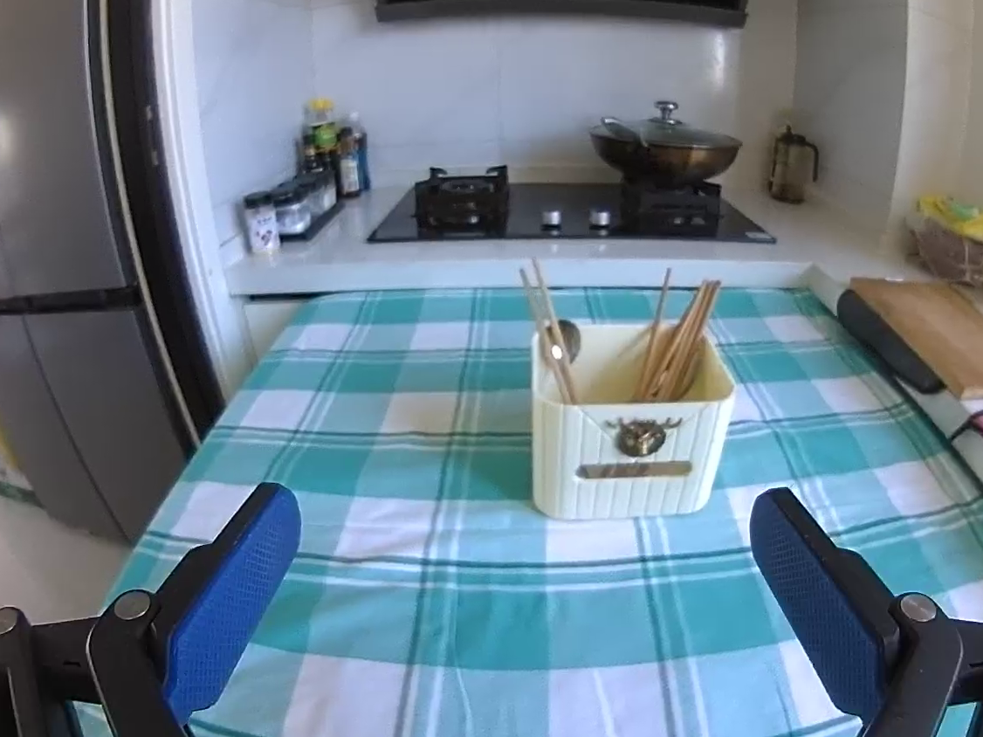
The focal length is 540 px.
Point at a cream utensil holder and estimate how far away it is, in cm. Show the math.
Pixel: (606, 458)
Endpoints: (531, 422), (728, 421)
Size in the image = √((728 − 531)² + (422 − 421)²) = 197 px
Actual size ≈ 15.3 cm
Distance = focal length × actual size / size in the image = 540 × 15.3 / 197 = 41.9 cm
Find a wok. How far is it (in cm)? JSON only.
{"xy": [659, 151], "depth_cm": 91.9}
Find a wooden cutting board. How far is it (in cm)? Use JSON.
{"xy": [965, 347], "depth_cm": 52.5}
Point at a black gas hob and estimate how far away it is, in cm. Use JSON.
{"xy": [446, 206], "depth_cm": 102.6}
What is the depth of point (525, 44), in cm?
117.3
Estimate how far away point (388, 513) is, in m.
0.453
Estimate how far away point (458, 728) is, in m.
0.278
